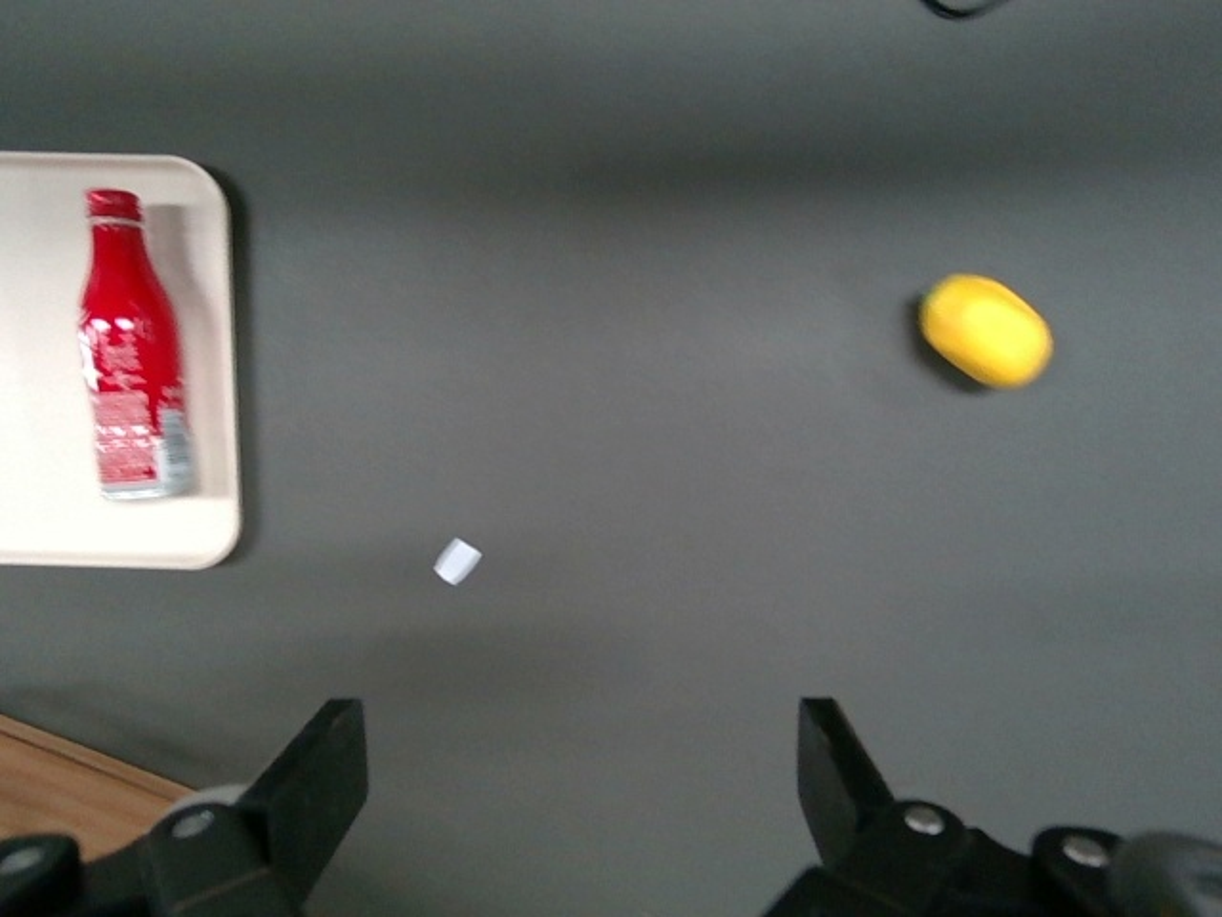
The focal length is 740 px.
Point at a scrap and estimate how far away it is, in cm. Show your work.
Location: (457, 560)
Endpoints: (441, 579), (471, 544)
Size in the image = sqrt((471 - 441)^2 + (579 - 544)^2) = 46 px
Real size: about 3.2 cm
Depth = focal length * real size / size in the image = 740 * 3.2 / 46 = 51.5 cm
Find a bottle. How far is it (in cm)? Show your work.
Location: (126, 344)
Endpoints: (113, 189), (146, 497)
Size in the image = sqrt((146 - 113)^2 + (497 - 189)^2) = 310 px
Real size: about 19.2 cm
Depth = focal length * real size / size in the image = 740 * 19.2 / 310 = 45.8 cm
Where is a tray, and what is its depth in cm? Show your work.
Location: (115, 537)
Endpoints: (121, 155), (121, 566)
Size in the image = 566 - 155 = 411 px
Real size: about 27.2 cm
Depth = focal length * real size / size in the image = 740 * 27.2 / 411 = 49.0 cm
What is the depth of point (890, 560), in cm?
49.6
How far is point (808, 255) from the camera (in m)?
0.47
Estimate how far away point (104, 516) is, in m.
0.49
